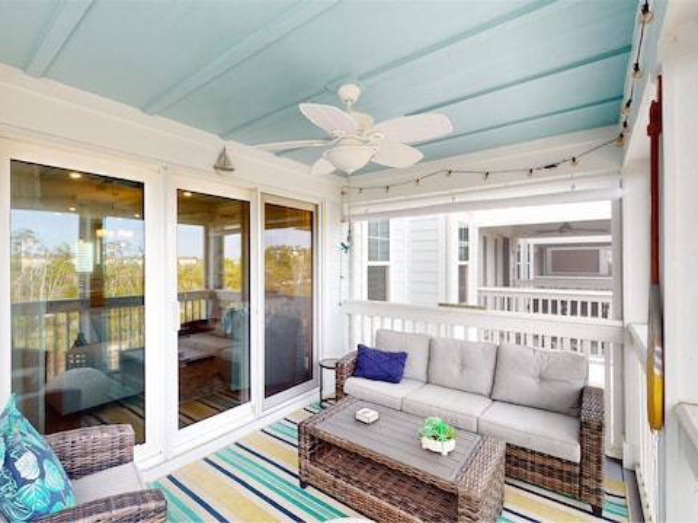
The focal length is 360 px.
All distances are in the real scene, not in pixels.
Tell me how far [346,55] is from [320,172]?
72 cm

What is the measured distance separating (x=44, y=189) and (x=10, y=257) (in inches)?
18.8

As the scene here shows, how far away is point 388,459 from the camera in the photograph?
2172mm

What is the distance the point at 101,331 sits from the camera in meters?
2.38

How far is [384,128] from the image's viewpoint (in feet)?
6.05

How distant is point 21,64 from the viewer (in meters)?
1.83

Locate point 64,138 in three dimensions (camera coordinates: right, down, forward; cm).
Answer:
(-183, -79, 211)

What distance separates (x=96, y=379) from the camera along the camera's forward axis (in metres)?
2.38

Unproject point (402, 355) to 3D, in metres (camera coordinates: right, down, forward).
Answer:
(0.49, 0.91, 3.58)

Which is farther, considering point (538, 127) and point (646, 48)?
point (538, 127)

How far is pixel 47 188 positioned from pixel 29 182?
0.31ft

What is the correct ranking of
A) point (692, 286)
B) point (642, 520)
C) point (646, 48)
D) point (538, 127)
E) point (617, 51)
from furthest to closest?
point (538, 127), point (642, 520), point (617, 51), point (646, 48), point (692, 286)

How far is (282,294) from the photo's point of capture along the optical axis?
3.90 m

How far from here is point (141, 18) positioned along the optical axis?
1.54 metres

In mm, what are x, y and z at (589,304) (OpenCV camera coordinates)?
(2723, 496, 4494)

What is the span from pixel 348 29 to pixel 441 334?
10.4 feet

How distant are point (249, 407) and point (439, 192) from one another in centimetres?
298

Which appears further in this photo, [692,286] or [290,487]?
[290,487]

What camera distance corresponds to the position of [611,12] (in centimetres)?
173

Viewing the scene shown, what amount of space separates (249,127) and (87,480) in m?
2.57

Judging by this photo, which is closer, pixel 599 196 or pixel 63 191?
pixel 63 191

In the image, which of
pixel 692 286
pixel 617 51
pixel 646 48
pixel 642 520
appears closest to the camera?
pixel 692 286

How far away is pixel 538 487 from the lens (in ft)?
8.88
